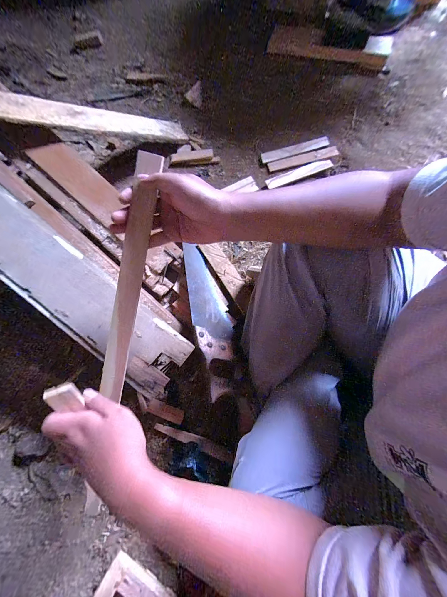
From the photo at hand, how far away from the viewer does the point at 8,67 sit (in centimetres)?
80.1

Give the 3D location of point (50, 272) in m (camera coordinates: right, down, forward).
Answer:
(-0.349, -0.052, 0.452)

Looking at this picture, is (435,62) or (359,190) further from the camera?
(435,62)

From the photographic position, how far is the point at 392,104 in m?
0.706

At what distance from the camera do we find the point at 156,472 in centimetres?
27.3

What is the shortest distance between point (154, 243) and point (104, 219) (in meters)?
0.344

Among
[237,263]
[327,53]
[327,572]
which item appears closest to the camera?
[327,572]

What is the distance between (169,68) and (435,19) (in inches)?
37.30

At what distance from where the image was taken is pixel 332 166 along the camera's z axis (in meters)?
0.702

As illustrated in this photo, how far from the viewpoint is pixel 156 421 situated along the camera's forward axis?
0.555 metres

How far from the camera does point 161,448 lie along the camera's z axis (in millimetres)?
526

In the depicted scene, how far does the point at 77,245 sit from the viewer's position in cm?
53.4

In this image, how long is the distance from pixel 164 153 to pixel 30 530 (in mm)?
1061

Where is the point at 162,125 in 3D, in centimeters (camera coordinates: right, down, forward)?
(-19.8, -56.1, 72.8)

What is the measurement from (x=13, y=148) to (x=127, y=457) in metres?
0.758

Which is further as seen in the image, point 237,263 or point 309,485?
point 237,263

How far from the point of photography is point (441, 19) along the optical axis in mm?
781

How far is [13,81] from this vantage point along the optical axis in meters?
0.831

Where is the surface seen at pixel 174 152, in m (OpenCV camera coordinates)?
(-0.163, -0.480, 0.736)

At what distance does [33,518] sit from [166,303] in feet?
1.895

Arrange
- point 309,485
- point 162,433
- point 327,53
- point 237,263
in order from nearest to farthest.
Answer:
point 309,485
point 162,433
point 237,263
point 327,53

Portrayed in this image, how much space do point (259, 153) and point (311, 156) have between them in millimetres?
165

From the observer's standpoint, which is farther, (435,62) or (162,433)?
(435,62)
